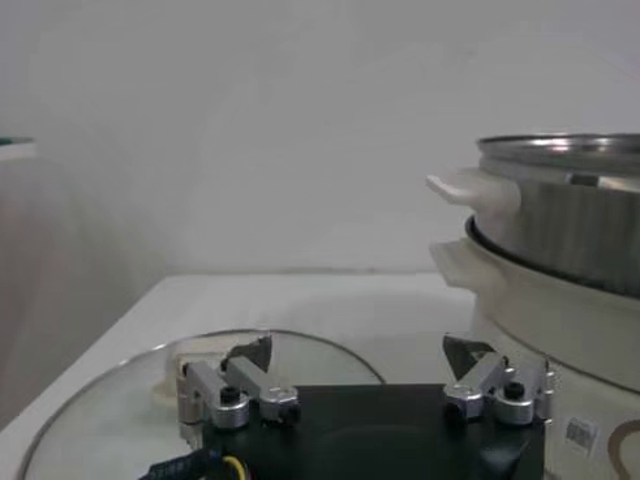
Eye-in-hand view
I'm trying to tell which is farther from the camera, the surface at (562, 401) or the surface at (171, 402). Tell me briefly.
The surface at (171, 402) is the farther one.
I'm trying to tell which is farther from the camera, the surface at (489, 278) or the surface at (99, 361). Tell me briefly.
The surface at (99, 361) is the farther one.
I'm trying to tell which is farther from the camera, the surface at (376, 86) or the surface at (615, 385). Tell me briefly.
The surface at (376, 86) is the farther one.
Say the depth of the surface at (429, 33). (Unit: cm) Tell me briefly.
The depth is 57.6 cm.
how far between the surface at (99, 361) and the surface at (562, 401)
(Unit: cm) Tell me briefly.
I'd say 42.2 cm.
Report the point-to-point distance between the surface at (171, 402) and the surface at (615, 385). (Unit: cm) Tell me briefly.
That's roughly 30.3 cm.
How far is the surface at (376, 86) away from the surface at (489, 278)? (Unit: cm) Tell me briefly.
I'd say 40.0 cm.
